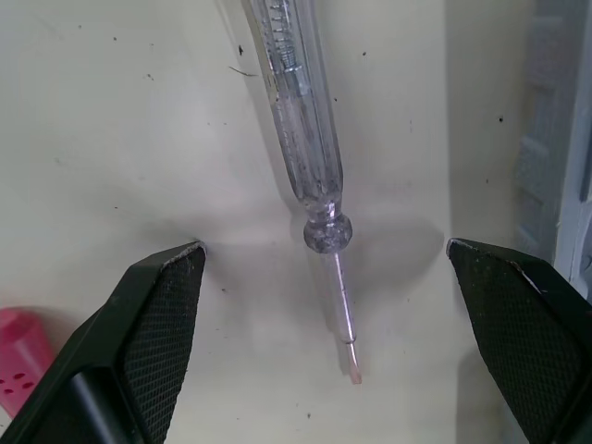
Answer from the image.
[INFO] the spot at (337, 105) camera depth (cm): 8.2
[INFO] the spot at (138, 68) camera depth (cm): 7.8
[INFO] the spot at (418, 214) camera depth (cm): 9.6
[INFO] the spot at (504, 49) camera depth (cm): 7.5
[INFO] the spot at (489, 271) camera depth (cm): 8.0
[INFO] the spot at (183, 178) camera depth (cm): 9.0
